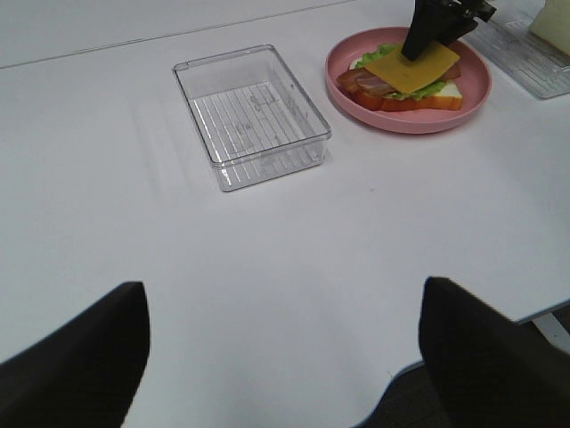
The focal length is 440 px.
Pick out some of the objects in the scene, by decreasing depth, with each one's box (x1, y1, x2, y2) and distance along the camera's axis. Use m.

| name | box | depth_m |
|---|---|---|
| clear plastic tray | [464, 0, 570, 99] | 0.664 |
| green lettuce leaf | [354, 43, 446, 101] | 0.596 |
| bacon slice | [439, 62, 461, 80] | 0.571 |
| pink plate | [325, 27, 491, 134] | 0.567 |
| bacon slice | [337, 68, 395, 96] | 0.554 |
| clear plastic tray | [174, 45, 330, 192] | 0.549 |
| bread slice | [378, 80, 463, 111] | 0.541 |

